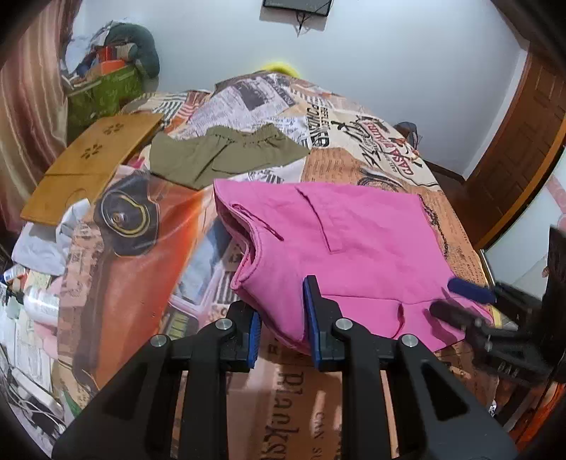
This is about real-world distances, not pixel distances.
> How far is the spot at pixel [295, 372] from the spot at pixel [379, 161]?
49.0cm
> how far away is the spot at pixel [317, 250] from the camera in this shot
15.9cm
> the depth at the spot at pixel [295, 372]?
12.2cm
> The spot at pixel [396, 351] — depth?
6.2cm
